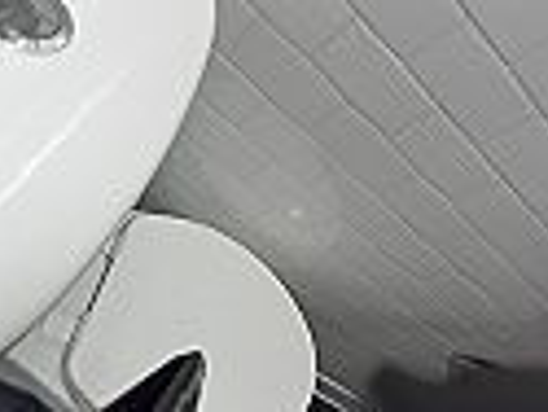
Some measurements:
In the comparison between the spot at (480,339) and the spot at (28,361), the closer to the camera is the spot at (28,361).
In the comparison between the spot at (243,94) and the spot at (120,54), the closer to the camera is the spot at (120,54).
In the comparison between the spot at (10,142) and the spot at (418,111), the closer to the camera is the spot at (10,142).
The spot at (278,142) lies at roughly 60.3 cm from the camera.
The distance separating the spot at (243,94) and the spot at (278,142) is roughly 9.1 cm.
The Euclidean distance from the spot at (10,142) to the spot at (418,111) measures 45.3 cm.
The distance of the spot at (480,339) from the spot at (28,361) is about 84.0 cm.
